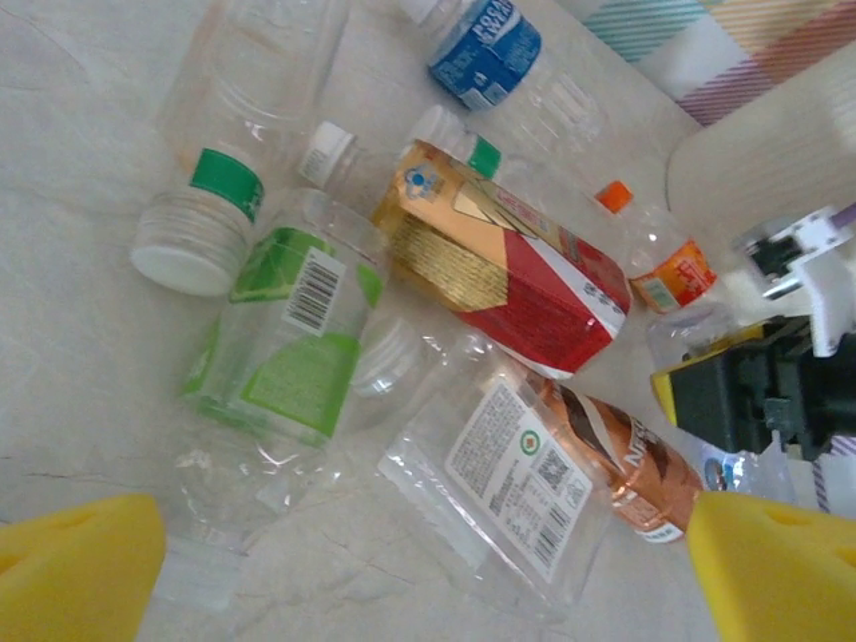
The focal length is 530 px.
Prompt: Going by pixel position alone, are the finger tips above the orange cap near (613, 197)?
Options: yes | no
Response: no

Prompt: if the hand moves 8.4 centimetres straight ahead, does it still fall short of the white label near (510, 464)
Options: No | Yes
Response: Yes

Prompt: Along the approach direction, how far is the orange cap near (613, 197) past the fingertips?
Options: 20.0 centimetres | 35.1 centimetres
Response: 35.1 centimetres

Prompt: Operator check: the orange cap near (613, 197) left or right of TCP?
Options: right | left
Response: right

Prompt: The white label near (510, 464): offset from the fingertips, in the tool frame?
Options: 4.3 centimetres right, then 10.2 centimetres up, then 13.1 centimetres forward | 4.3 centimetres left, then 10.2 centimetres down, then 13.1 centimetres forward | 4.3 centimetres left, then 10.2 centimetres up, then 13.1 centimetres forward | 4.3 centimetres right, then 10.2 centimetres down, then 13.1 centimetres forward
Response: 4.3 centimetres right, then 10.2 centimetres down, then 13.1 centimetres forward

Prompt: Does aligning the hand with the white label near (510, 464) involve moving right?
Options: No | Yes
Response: Yes

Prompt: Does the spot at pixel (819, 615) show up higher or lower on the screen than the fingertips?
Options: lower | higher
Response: lower

